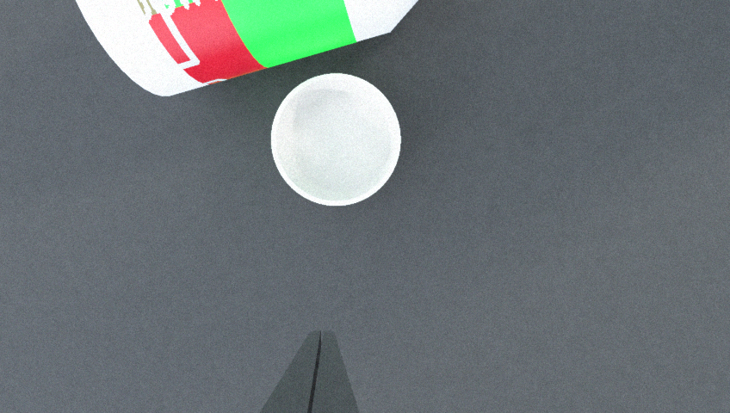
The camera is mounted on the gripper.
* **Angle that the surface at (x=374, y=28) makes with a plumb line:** 4 deg
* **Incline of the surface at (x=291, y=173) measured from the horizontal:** 84 deg
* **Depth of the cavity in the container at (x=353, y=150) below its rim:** 15 mm
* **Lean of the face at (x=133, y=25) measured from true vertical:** 58 deg
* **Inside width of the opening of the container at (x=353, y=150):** 41 mm
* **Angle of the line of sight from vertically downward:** 8 deg
